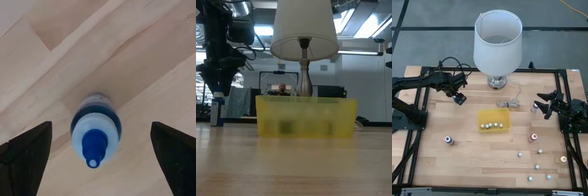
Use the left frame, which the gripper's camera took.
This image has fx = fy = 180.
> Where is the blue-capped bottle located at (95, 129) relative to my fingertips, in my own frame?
Left by 0.3 centimeters, up by 0.7 centimeters, back by 1.2 centimeters
